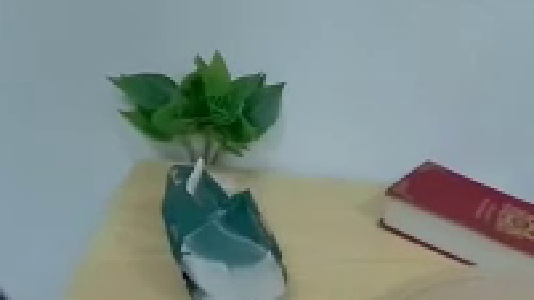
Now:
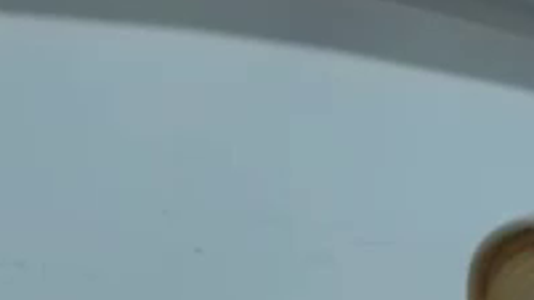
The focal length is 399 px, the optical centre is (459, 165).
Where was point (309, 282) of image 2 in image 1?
[394, 19]
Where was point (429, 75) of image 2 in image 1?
out of view
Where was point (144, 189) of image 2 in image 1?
out of view
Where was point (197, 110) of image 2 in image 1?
out of view
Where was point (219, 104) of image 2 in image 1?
out of view
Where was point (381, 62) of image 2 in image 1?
out of view
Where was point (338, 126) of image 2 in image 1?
out of view
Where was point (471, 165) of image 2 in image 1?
out of view
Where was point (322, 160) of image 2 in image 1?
out of view
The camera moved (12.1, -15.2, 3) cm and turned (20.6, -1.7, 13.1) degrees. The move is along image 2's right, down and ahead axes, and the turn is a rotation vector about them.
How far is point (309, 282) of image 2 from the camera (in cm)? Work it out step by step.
Match in image 1: (394, 19)
Lens distortion: too large to triangulate
Depth by eye ≈ 55.5 cm
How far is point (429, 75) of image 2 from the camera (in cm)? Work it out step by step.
Match in image 1: out of view, so can't triangulate
Depth by eye ≈ 63.8 cm
